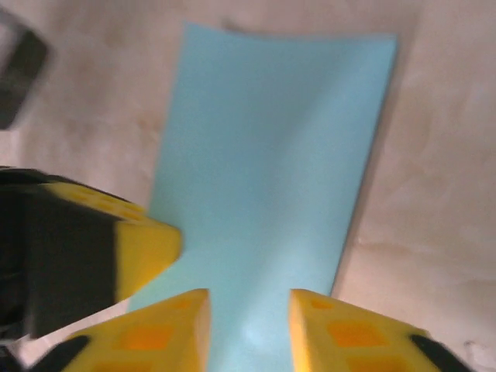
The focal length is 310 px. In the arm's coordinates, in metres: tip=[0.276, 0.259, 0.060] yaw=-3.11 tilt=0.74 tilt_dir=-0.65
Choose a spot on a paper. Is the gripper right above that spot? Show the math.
Paper: at (273, 120)
Where the gripper would land: (319, 266)
Gap right in the picture ≈ -0.023 m
Gap up in the picture ≈ 0.068 m
Picture right, in the arm's axes = (cos(yaw), sin(yaw)) = (cos(-3.11), sin(-3.11)) = (-1.000, -0.032)
Picture up, in the arm's axes = (-sin(yaw), cos(yaw)) = (0.032, -1.000)
Move = gap right · picture right + gap up · picture up = -0.023 · (-1.000, -0.032) + 0.068 · (0.032, -1.000) = (0.025, -0.067) m
Target = tip + move = (0.276, 0.259) + (0.025, -0.067) = (0.301, 0.192) m
Length of the move = √(0.025² + (-0.067)²) = 0.072 m
Lined up (within 0.02 m)? 0.072 ≥ 0.02, so no
